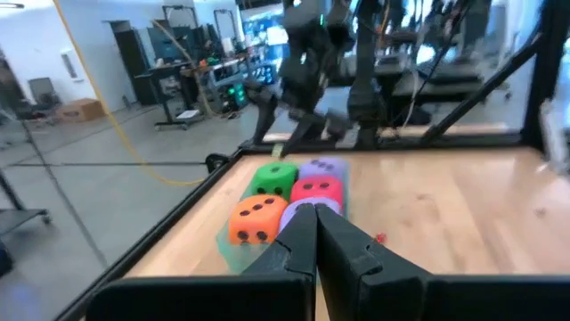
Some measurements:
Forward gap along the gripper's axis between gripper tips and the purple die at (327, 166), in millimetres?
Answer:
About 403 millimetres.
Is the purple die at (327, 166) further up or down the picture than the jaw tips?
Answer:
Up.
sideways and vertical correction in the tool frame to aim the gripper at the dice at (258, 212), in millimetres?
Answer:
Left by 53 millimetres, down by 154 millimetres.
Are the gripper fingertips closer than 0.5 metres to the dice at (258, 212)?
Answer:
Yes.
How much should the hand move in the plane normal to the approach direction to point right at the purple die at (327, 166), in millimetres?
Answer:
Right by 62 millimetres, down by 131 millimetres.
